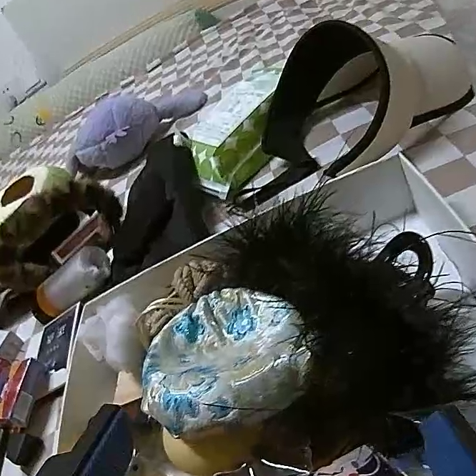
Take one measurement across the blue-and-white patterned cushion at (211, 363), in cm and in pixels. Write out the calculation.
Real size ≈ 8.2 cm
Endpoints: (141, 379), (310, 341)
Size in the image = √((310 - 141)² + (379 - 341)²) = 173 px
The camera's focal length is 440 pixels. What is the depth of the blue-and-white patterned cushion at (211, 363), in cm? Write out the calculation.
Depth = focal length × real size / size in the image = 440 × 8.2 / 173 = 20.9 cm
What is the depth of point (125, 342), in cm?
26.5
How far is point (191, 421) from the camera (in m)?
0.178
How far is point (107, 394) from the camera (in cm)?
29.6
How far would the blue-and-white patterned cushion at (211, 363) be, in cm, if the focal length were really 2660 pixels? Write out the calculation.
Depth = focal length × real size / size in the image = 2660 × 8.2 / 173 = 126.1 cm
